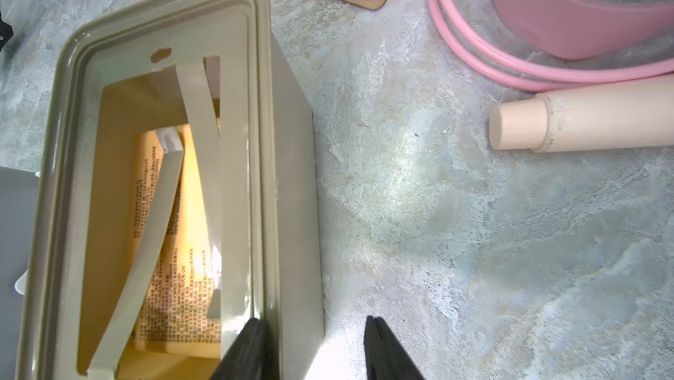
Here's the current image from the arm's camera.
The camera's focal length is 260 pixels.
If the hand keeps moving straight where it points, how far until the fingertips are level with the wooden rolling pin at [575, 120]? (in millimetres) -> 66 mm.
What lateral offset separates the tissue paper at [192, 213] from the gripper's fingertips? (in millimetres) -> 58 mm left.
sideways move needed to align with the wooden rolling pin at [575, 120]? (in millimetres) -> 130 mm right.
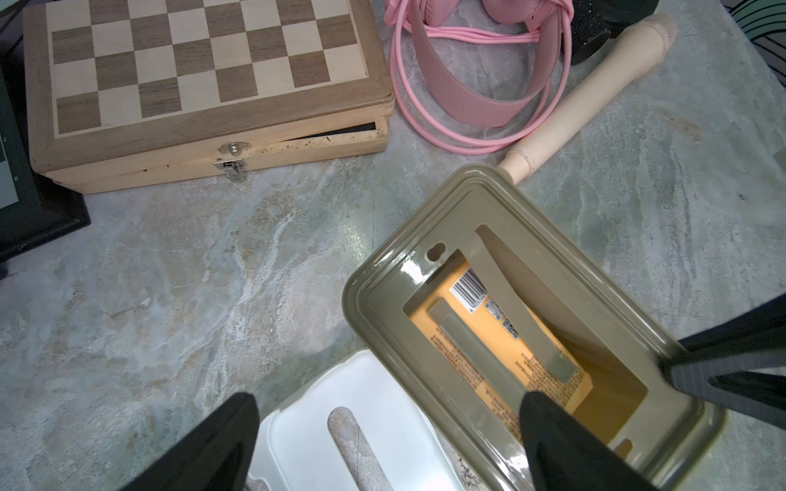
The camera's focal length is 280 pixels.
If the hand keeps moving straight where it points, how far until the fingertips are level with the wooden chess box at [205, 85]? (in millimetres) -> 196 mm.
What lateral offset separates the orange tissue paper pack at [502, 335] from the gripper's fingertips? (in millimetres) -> 78 mm right.
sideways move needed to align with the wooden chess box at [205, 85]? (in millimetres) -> 149 mm left.
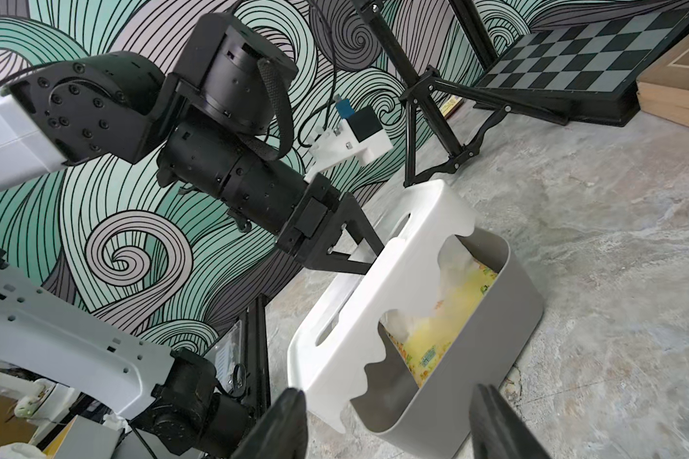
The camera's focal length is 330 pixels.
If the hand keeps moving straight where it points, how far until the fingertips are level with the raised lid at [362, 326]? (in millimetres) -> 116 mm.
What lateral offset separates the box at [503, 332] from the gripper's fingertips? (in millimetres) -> 101 mm right.
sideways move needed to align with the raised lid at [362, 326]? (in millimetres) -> 16 mm left.
